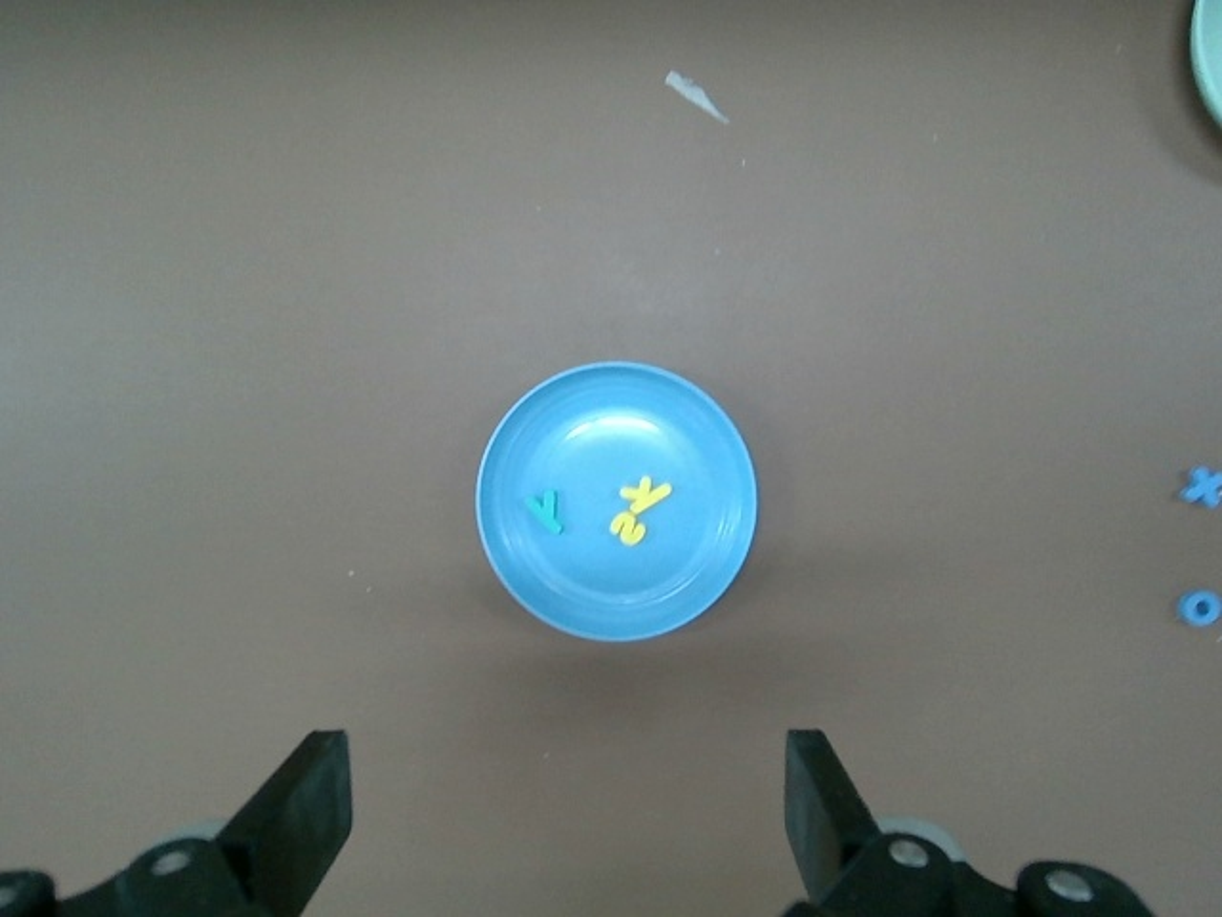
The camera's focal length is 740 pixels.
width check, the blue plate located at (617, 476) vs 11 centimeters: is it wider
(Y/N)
Y
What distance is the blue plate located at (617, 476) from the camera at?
about 539 millimeters
